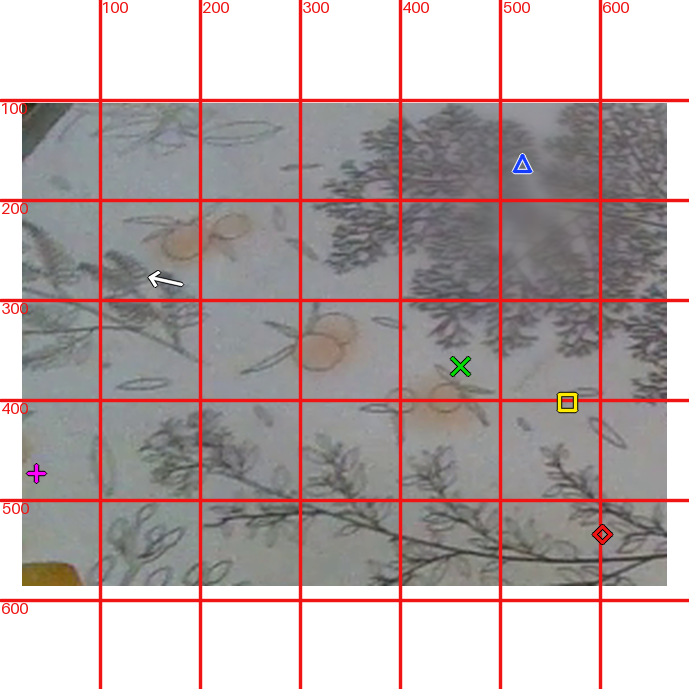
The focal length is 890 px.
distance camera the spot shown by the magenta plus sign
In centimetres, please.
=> Roughly 19.5 centimeters.
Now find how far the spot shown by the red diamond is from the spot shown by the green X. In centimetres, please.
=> approx 4.6 centimeters
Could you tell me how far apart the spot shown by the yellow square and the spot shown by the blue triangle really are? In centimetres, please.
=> Just about 6.8 centimeters.
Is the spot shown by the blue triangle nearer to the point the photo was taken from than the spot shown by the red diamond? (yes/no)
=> no
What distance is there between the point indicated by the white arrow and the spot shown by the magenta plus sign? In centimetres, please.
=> I'd say 5.0 centimeters.
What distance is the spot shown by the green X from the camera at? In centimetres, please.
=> Close to 18.6 centimeters.
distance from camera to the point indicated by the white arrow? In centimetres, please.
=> The camera is 21.8 centimeters from the point indicated by the white arrow.
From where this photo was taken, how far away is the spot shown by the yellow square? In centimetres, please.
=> Close to 17.5 centimeters.
